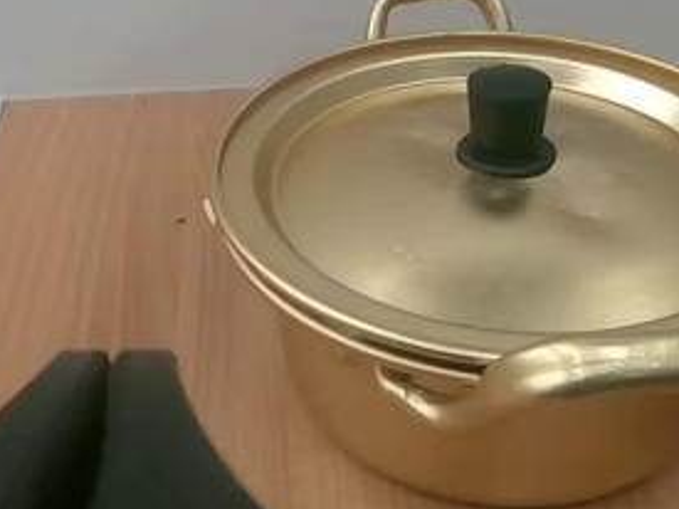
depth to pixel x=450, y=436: 9.8 in
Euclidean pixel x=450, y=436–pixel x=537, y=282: 1.7 in
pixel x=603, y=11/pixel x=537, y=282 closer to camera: Pixel x=537, y=282
